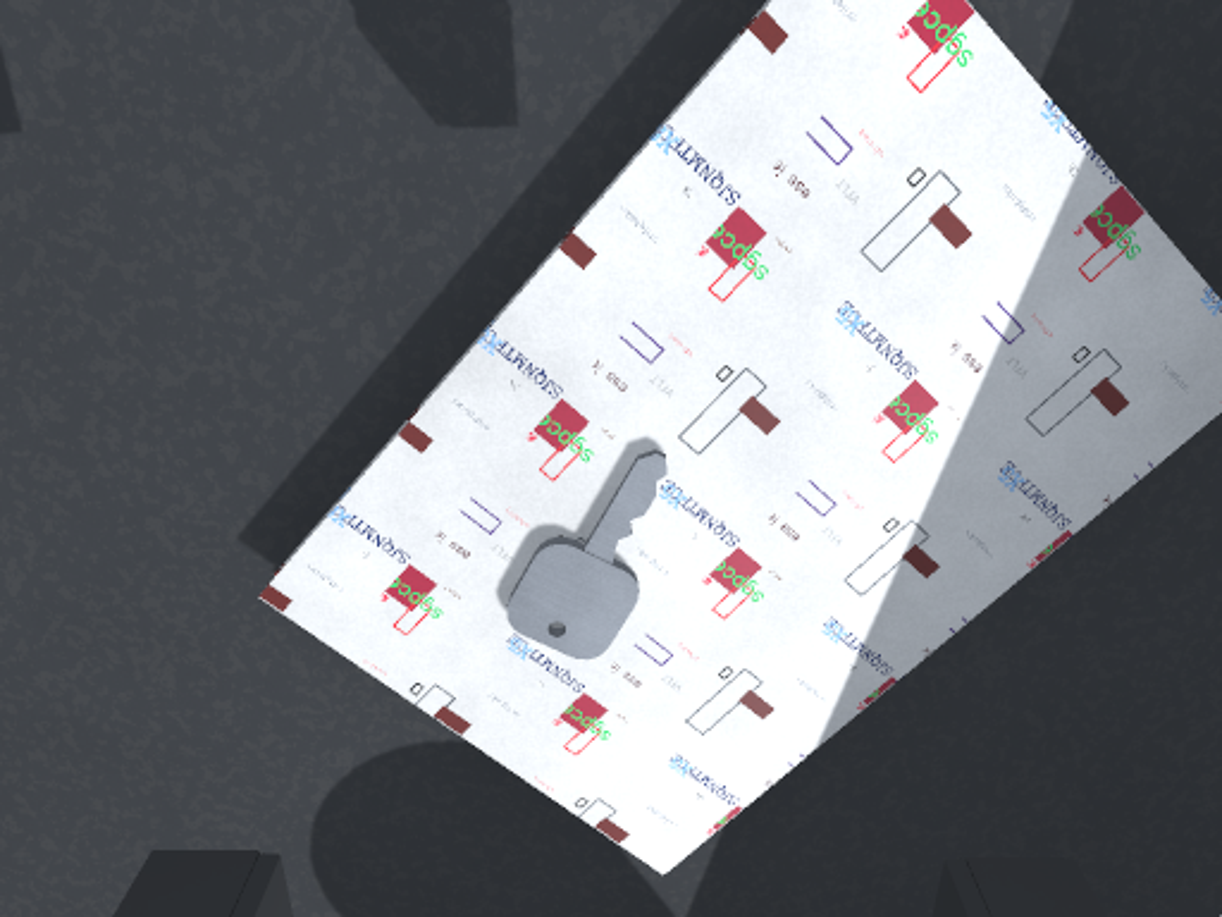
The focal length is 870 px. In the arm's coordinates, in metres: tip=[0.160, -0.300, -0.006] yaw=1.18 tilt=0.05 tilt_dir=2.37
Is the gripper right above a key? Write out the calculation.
Key: pixel (585, 574)
Going straight down, the gripper lands at: (605, 553)
Error right in the image ≈ -0.004 m
Error up in the image ≈ -0.005 m
Image right, in the arm's axes = (cos(yaw), sin(yaw)) = (cos(1.18), sin(1.18)) = (0.381, 0.925)
Image up, in the arm's axes = (-sin(yaw), cos(yaw)) = (-0.925, 0.381)
Move = error right × image right + error up × image up = -0.004 × (0.381, 0.925) + (-0.005) × (-0.925, 0.381) = (0.003, -0.006) m
New position = tip + move = (0.160, -0.300) + (0.003, -0.006) = (0.163, -0.306) m
Length of the move = √(0.003² + (-0.006)²) = 0.007 m
Lined up (within 0.02 m)? 0.007 < 0.02, so yes
